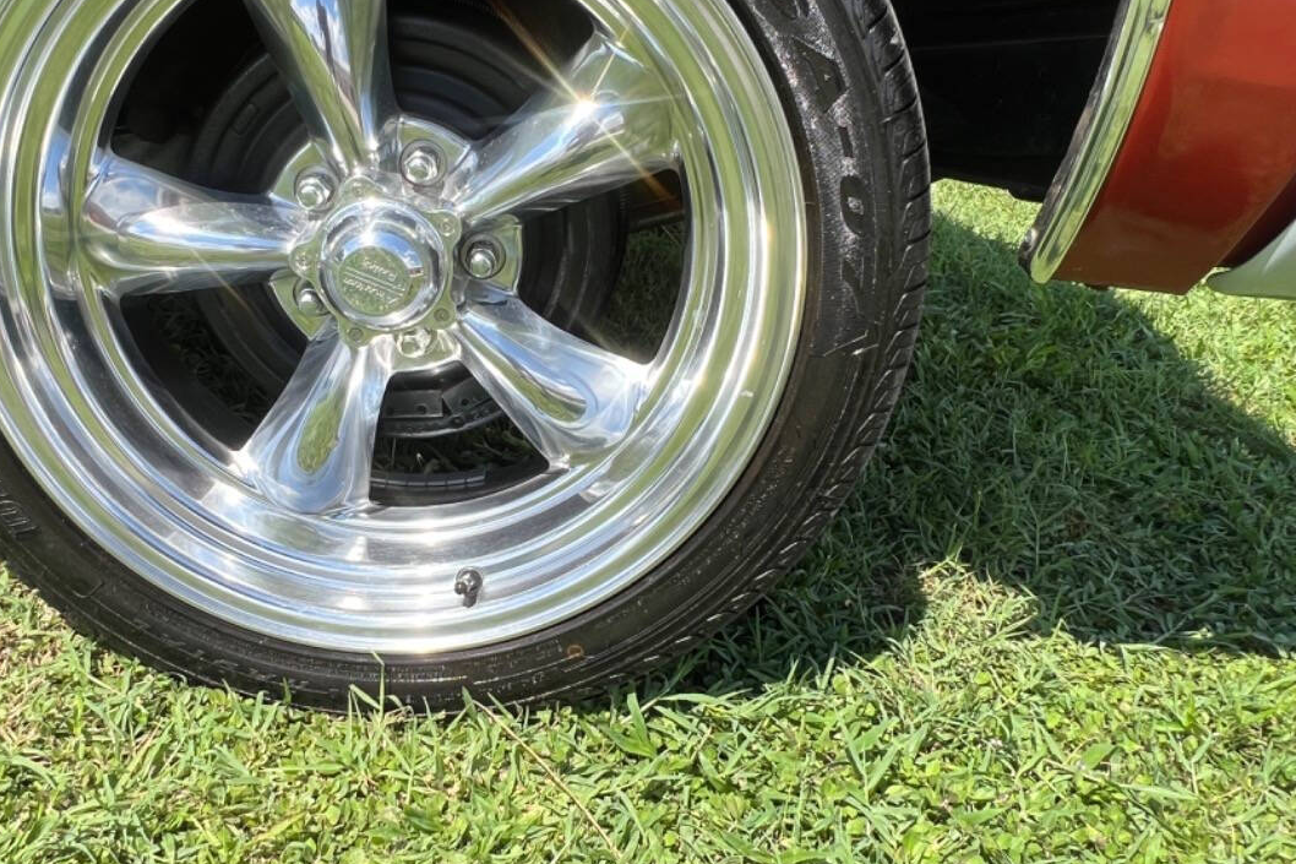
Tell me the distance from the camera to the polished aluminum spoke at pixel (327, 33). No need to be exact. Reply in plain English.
Looks like 34 inches.

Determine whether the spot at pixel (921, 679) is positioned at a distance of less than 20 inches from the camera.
no

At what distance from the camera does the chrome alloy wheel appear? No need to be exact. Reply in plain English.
Roughly 35 inches from the viewpoint.

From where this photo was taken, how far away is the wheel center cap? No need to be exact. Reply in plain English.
That's 35 inches.

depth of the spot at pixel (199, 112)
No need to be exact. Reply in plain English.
Estimated at 39 inches.

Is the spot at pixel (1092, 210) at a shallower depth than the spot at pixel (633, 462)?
yes

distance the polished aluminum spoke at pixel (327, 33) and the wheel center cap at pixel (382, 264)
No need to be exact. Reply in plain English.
Just about 5 inches.

